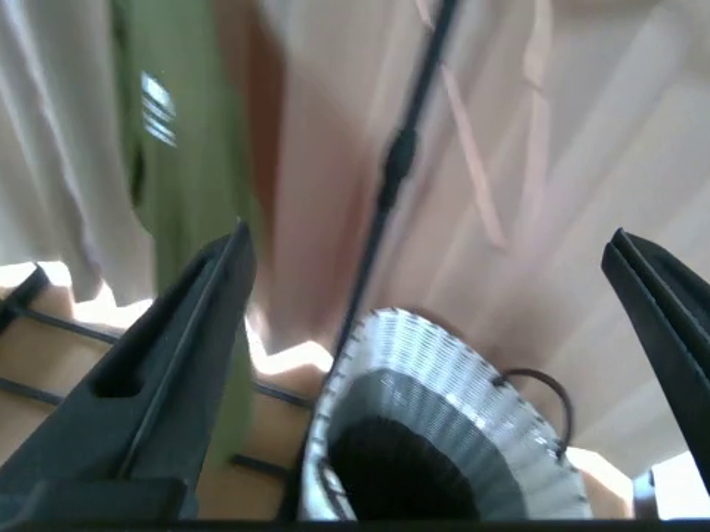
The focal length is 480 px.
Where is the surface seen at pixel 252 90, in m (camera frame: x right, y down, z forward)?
(-0.149, -0.258, 0.726)

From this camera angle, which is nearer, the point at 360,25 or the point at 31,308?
the point at 360,25

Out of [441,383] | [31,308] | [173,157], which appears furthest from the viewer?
[31,308]

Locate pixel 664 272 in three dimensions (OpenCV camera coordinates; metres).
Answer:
(0.104, 0.002, 0.153)

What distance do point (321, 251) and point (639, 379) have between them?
70.2 cm

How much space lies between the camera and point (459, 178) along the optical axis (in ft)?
2.39

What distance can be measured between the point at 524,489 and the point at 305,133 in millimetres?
669

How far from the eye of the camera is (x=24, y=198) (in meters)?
1.11

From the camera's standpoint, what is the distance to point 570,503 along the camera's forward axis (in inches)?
26.73

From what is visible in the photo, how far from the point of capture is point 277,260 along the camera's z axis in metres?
0.93

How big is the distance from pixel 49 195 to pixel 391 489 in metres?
0.91

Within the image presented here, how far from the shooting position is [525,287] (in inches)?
34.35

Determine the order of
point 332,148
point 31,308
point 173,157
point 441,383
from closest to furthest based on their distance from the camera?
point 173,157 < point 332,148 < point 441,383 < point 31,308

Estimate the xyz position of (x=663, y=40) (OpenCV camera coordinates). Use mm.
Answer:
(357, -261, 523)

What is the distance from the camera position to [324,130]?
0.70m

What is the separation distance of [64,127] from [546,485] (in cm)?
98.3

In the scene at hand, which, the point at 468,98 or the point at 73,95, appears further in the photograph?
the point at 73,95

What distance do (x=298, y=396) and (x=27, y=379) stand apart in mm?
587

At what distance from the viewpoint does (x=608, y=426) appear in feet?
3.55

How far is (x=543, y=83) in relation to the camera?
59.5 centimetres

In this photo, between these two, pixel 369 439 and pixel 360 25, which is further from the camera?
pixel 369 439

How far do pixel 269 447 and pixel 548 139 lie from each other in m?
0.87

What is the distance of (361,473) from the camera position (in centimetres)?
101.7
